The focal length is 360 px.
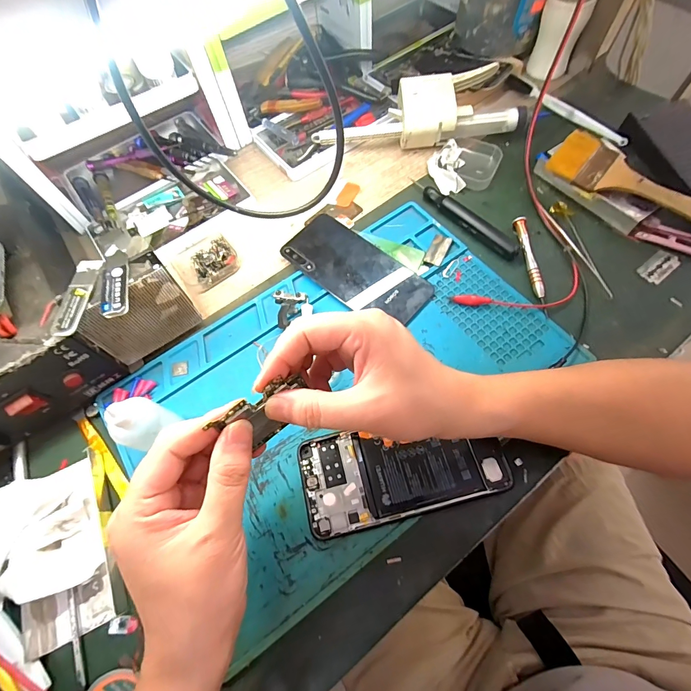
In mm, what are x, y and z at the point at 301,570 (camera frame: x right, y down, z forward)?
(-32, 165, 265)

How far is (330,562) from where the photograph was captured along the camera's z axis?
266mm

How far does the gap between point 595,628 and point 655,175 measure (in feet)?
1.706

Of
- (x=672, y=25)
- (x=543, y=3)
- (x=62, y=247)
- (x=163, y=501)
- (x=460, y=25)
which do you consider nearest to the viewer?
(x=163, y=501)

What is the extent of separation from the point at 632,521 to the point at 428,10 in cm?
81.6

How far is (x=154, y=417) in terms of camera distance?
0.888 ft

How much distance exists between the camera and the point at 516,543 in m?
0.497

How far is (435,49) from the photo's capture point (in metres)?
0.516

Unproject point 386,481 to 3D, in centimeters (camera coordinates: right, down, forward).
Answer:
(3.2, 10.6, 28.0)

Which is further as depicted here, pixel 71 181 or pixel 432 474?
pixel 71 181

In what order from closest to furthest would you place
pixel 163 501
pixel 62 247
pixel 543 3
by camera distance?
pixel 163 501 < pixel 62 247 < pixel 543 3

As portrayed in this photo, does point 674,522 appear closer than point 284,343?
No

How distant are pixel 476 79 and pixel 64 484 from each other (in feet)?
1.959

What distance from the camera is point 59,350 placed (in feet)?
0.884

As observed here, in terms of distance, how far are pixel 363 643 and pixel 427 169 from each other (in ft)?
1.504

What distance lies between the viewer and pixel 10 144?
32.9cm

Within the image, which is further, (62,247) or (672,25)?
(672,25)

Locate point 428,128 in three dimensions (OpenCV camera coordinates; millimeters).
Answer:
(95, -249, 412)

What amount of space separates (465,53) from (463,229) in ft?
1.028

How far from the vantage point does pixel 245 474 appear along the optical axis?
0.199m

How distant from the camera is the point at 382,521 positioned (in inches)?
10.64

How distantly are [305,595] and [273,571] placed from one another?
0.029m

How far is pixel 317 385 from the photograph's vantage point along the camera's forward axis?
256 mm
